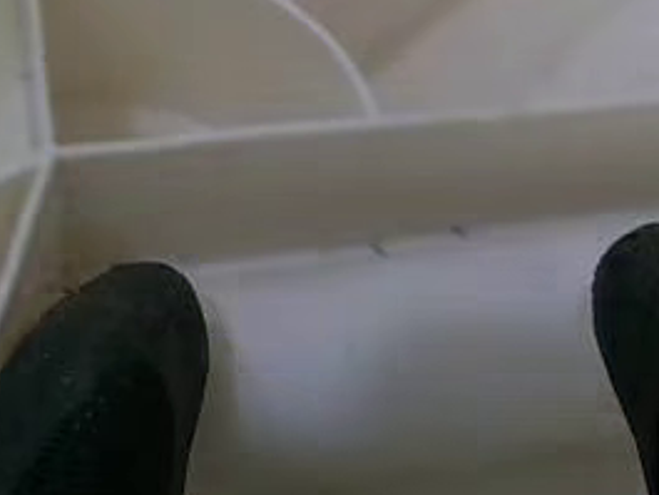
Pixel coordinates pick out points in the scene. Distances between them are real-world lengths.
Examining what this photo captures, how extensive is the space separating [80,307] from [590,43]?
0.114 meters

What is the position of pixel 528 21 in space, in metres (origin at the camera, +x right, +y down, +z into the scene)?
(0.034, -0.039, 0.170)

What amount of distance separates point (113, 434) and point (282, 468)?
0.038 meters

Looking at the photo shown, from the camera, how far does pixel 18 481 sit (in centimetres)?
6.5

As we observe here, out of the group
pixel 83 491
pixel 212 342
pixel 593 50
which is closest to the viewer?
pixel 83 491

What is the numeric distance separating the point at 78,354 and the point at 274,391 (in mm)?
35

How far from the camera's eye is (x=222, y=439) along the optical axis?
4.19 inches

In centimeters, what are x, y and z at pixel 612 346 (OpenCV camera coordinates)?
(2.7, 0.9, 9.7)

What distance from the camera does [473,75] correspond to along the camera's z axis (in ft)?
0.525

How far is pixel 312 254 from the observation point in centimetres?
12.1

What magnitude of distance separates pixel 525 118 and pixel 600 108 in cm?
1.1

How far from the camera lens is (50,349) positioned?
7.8 centimetres

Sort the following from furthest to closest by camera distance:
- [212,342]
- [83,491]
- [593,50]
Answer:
[593,50]
[212,342]
[83,491]

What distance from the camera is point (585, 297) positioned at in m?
0.120

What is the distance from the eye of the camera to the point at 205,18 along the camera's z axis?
0.449ft

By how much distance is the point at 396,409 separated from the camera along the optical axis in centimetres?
11.0

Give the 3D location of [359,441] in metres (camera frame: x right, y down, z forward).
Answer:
(0.003, 0.020, 0.109)

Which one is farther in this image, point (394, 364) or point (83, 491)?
point (394, 364)

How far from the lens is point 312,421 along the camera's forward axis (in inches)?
4.26

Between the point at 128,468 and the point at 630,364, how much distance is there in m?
0.046

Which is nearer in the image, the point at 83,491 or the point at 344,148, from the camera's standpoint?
the point at 83,491
